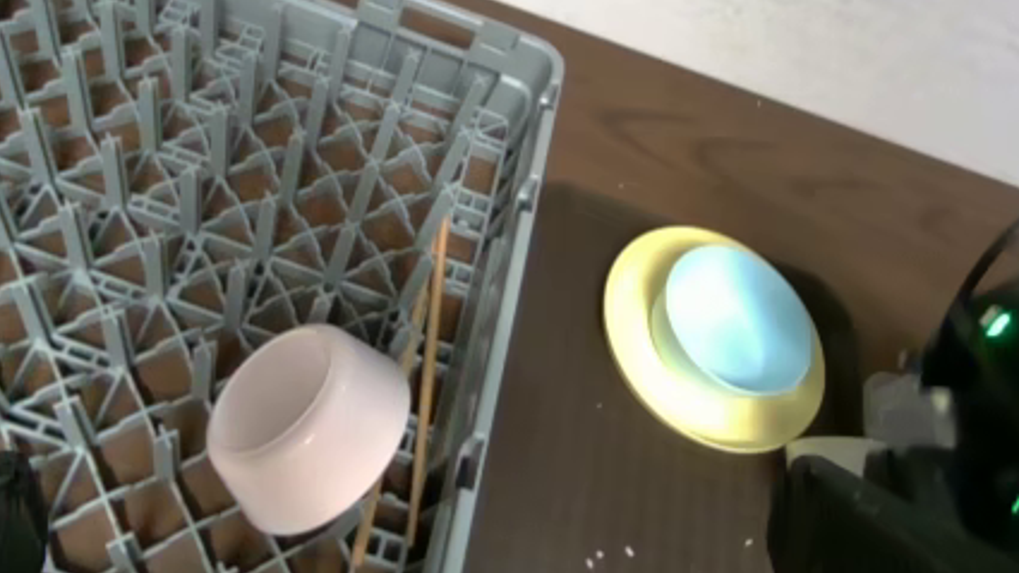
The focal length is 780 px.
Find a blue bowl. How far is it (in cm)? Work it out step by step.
Location: (737, 310)
Opposite edges: (678, 261), (800, 383)
Apparent size = sqrt((800 - 678)^2 + (383 - 261)^2) = 173 px
Actual size: about 12.0 cm
Distance from the camera = focal length * actual size / apparent size = 780 * 12.0 / 173 = 54.1 cm
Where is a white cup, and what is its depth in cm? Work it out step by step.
Location: (310, 415)
Opposite edges: (235, 496), (379, 352)
Apparent size = sqrt((379 - 235)^2 + (496 - 352)^2) = 204 px
Actual size: about 10.7 cm
Distance from the camera = focal length * actual size / apparent size = 780 * 10.7 / 204 = 40.9 cm
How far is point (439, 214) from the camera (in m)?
0.595
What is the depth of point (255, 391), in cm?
43.3
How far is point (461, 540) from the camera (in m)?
0.412
